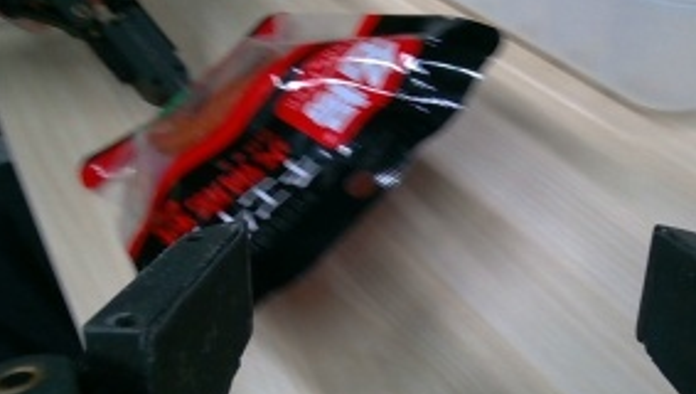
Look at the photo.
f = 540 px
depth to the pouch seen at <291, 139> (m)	0.156
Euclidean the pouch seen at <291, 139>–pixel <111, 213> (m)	0.107
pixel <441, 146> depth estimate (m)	0.194
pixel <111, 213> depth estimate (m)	0.224
